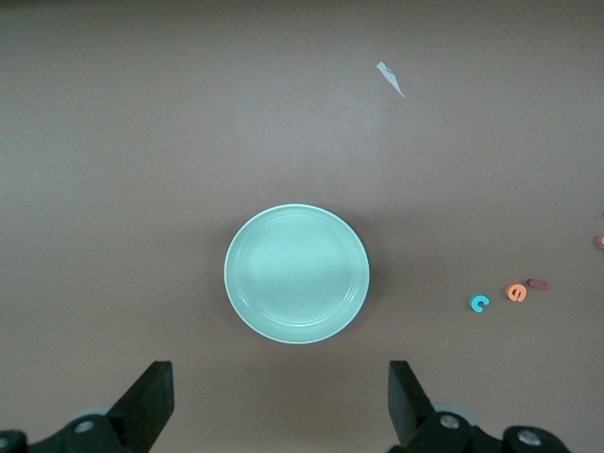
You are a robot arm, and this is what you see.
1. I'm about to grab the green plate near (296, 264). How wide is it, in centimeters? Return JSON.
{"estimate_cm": 19.8}
